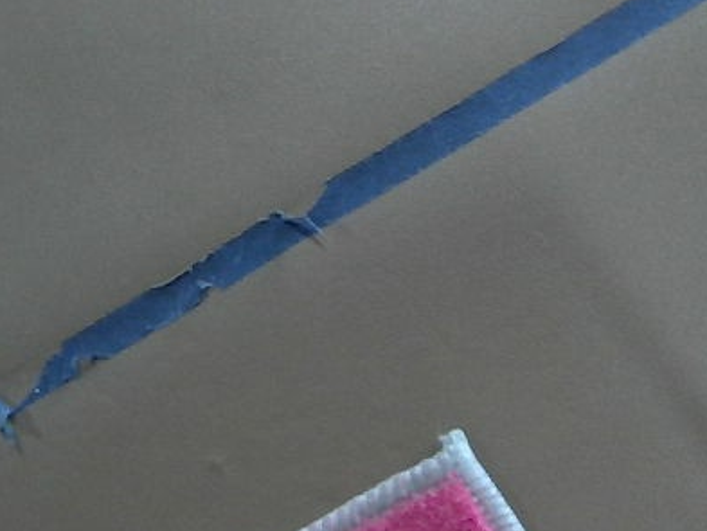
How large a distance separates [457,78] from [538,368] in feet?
0.244

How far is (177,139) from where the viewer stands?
21.7cm

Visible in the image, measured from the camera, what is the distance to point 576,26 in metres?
0.203

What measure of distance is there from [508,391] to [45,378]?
11.9 centimetres

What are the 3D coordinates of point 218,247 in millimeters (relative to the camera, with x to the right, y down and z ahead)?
(-35, -5, 214)

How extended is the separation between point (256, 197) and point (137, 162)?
3.3cm

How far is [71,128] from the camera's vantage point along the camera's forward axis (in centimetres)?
22.2

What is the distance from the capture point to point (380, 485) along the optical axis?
0.675 ft

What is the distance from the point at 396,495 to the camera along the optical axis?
0.205 meters

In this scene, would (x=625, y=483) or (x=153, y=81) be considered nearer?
(x=625, y=483)

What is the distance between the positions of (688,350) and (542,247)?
0.042 m

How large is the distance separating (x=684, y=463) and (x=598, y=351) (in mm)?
32

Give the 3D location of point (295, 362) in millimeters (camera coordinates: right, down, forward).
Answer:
(-14, 24, 210)

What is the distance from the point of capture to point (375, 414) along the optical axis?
20.7 centimetres

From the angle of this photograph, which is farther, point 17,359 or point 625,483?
point 17,359

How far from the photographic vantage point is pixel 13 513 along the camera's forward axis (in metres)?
0.220

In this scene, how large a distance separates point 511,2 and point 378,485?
4.89 inches

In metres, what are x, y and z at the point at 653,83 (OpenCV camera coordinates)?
(0.073, -0.044, 0.200)

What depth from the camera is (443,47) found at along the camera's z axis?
0.681 ft

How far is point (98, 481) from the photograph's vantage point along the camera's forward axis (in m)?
0.217
